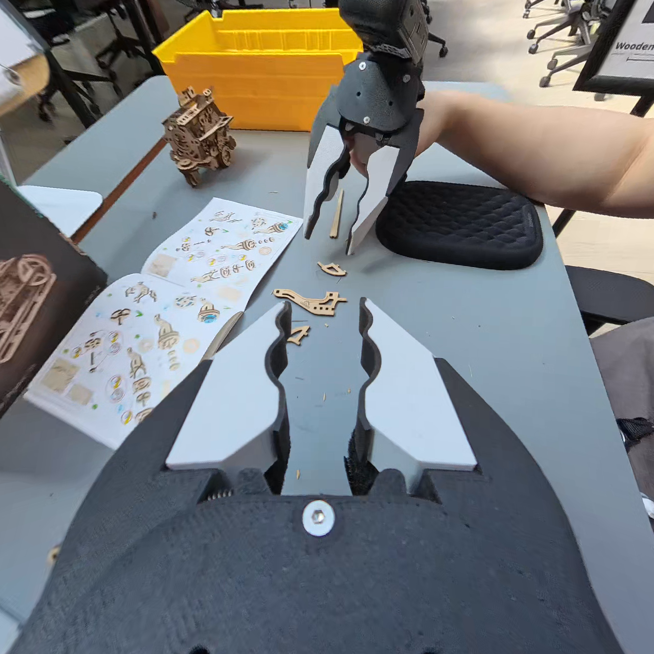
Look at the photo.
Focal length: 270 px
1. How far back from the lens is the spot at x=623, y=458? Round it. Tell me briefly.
About 0.21 m.
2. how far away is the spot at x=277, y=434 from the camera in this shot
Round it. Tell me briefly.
Depth: 0.07 m.
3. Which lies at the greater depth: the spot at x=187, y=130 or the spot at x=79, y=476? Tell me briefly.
The spot at x=187, y=130, it's more distant.
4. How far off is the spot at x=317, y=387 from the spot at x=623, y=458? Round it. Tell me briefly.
Looks like 0.24 m.
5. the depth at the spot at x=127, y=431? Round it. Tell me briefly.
The depth is 0.23 m.
